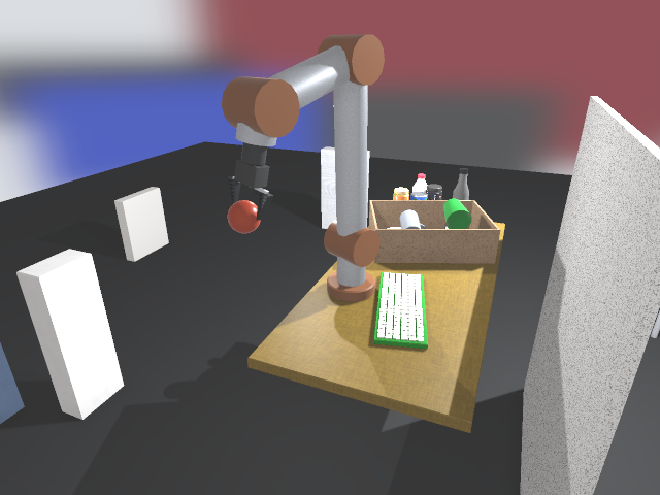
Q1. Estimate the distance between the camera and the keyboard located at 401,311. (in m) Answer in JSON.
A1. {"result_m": 1.18}

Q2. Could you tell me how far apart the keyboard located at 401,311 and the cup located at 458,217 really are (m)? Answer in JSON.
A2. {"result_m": 0.56}

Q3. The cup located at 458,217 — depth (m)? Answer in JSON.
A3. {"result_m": 1.59}

